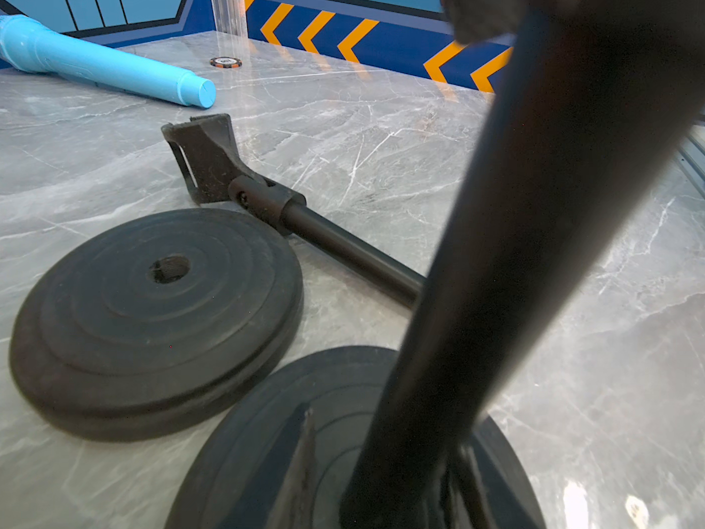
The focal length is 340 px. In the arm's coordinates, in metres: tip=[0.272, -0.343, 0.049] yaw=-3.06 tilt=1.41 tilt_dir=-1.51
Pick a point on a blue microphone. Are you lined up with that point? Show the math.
Blue microphone: at (91, 63)
Where the gripper would land if lowered vertically: (379, 419)
Gap right in the picture ~ -0.281 m
Gap up in the picture ~ 0.308 m
Picture right, in the arm's axes = (cos(yaw), sin(yaw)) = (cos(-3.06), sin(-3.06)) = (-0.997, -0.082)
Picture up, in the arm's axes = (-sin(yaw), cos(yaw)) = (0.082, -0.997)
Move = gap right * picture right + gap up * picture up = -0.281 * (-0.997, -0.082) + 0.308 * (0.082, -0.997) = (0.305, -0.284) m
Goal = tip + move = (0.272, -0.343) + (0.305, -0.284) = (0.577, -0.627) m
Distance to move = sqrt(0.305**2 + (-0.284)**2) = 0.417 m
Lined up (within 0.02 m)? 0.417 >= 0.02, so no
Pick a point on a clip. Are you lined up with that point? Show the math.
Clip: at (211, 158)
Where the gripper would land if lowered vertically: (379, 419)
Gap right in the picture ~ -0.098 m
Gap up in the picture ~ 0.136 m
Picture right, in the arm's axes = (cos(yaw), sin(yaw)) = (cos(-3.06), sin(-3.06)) = (-0.997, -0.082)
Picture up, in the arm's axes = (-sin(yaw), cos(yaw)) = (0.082, -0.997)
Move = gap right * picture right + gap up * picture up = -0.098 * (-0.997, -0.082) + 0.136 * (0.082, -0.997) = (0.109, -0.128) m
Goal = tip + move = (0.272, -0.343) + (0.109, -0.128) = (0.381, -0.471) m
Distance to move = sqrt(0.109**2 + (-0.128)**2) = 0.168 m
Lined up (within 0.02 m)? 0.168 >= 0.02, so no
